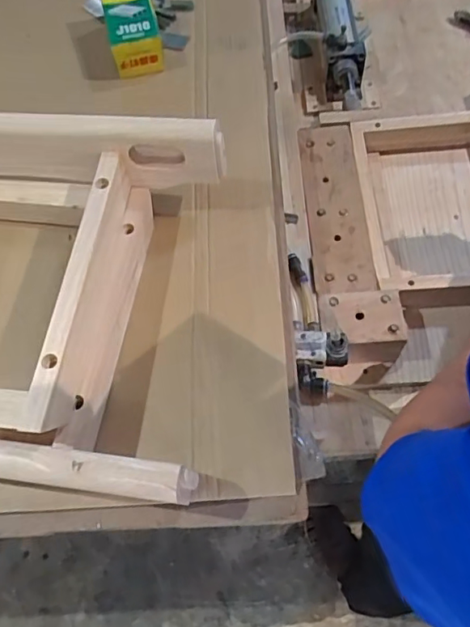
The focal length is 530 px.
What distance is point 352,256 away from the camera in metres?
0.679

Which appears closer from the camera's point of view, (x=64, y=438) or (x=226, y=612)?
(x=64, y=438)

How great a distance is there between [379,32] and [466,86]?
0.627 ft

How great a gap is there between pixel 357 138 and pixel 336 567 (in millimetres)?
1044

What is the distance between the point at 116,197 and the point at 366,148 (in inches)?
16.67

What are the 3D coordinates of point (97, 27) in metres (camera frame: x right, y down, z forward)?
(-0.196, -0.409, 0.777)

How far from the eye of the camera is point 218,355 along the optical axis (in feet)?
1.707

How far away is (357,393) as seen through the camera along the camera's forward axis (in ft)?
2.176

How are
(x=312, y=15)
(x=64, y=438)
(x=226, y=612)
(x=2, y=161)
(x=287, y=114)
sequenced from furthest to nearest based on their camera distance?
(x=226, y=612) > (x=312, y=15) > (x=287, y=114) > (x=2, y=161) > (x=64, y=438)

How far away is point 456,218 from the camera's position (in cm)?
75.5

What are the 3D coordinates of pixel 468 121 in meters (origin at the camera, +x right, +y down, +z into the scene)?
(0.345, -0.282, 0.779)

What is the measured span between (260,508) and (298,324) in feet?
0.742

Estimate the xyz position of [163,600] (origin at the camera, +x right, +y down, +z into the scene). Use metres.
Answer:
(-0.183, 0.732, 1.327)

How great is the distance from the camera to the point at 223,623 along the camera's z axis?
4.159 ft

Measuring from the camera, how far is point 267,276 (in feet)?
1.866

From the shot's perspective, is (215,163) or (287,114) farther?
(287,114)

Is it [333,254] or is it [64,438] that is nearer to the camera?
[64,438]

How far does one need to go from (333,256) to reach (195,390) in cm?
27.4

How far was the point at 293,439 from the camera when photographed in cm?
48.9

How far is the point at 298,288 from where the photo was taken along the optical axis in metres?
0.643

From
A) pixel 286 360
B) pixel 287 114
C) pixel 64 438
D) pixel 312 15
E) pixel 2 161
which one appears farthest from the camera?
pixel 312 15

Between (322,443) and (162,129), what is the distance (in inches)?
15.93

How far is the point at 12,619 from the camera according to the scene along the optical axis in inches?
51.95
